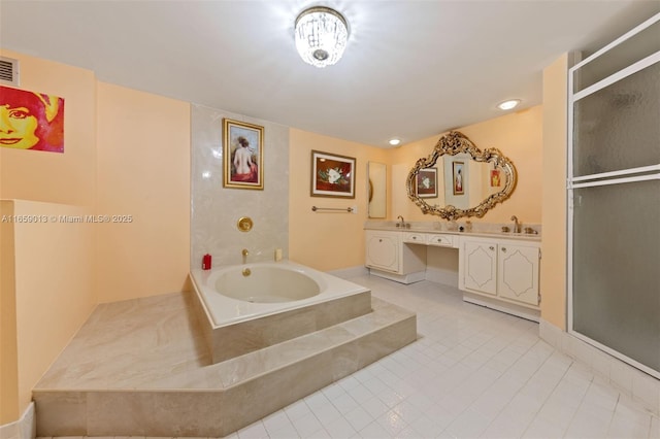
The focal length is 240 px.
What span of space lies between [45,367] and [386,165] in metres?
4.30

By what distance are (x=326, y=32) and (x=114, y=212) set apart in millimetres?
2390

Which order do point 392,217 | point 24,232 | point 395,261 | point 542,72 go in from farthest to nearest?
point 392,217, point 395,261, point 542,72, point 24,232

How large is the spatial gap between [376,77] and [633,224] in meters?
1.98

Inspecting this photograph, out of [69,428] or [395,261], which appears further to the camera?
[395,261]

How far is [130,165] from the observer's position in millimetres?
2254

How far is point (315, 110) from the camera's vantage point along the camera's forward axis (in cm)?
271

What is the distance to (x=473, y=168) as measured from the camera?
122 inches

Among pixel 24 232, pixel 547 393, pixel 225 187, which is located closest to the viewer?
pixel 24 232

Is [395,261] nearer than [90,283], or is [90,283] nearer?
[90,283]

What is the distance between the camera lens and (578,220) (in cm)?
169

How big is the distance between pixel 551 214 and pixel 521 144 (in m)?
1.21

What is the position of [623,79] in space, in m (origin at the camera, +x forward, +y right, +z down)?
(1.42, 1.76, -0.84)

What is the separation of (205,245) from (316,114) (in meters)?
1.99

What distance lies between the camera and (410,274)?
138 inches

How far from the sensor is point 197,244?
262 centimetres

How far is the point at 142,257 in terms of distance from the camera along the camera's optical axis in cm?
234

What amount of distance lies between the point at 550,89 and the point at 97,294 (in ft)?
13.9

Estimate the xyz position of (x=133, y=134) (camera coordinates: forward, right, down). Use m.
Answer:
(2.27, -1.89, -0.82)

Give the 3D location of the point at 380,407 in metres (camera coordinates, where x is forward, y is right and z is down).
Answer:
(1.26, 0.27, 1.01)

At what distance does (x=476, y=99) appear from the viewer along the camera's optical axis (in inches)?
95.3

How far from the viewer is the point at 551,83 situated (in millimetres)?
1844

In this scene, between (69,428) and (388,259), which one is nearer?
(69,428)
